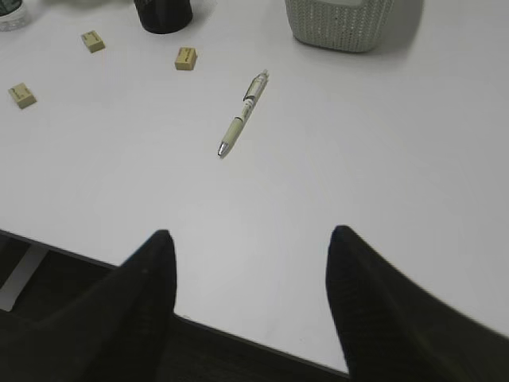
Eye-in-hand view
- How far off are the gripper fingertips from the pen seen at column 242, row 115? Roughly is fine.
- 0.34 metres
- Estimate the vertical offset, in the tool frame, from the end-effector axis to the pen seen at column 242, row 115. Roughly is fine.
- 0.05 metres down
